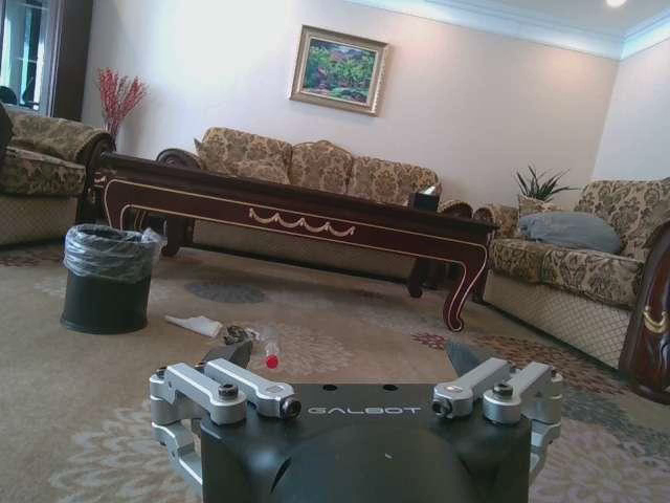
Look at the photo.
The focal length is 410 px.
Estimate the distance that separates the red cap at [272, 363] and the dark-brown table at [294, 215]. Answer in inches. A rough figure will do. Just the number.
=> 33
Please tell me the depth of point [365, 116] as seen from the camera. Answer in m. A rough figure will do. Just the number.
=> 3.74
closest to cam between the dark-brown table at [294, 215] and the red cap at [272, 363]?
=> red cap
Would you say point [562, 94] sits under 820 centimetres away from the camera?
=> yep
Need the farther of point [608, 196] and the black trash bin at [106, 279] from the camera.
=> point [608, 196]
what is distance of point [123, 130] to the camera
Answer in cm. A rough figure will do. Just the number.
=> 364
